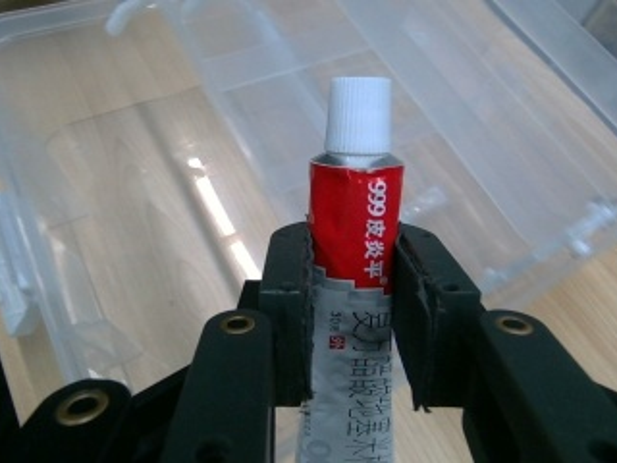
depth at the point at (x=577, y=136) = 46.6 cm
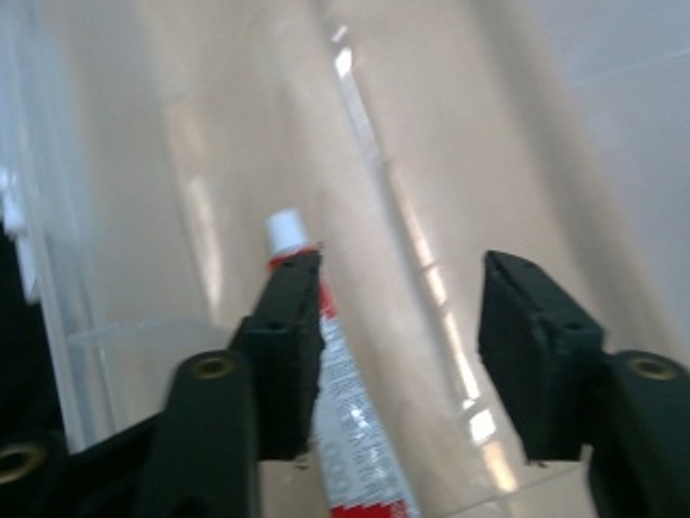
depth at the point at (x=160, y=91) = 23.9 cm
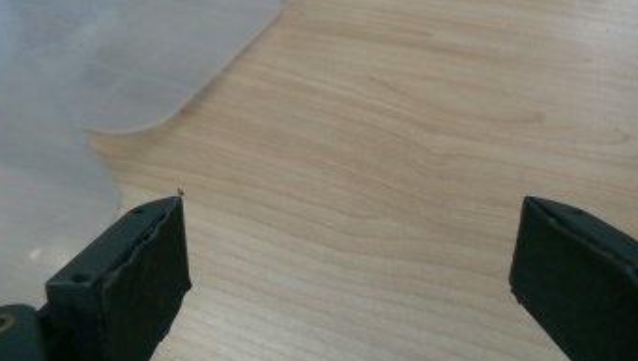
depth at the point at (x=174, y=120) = 24.5 cm
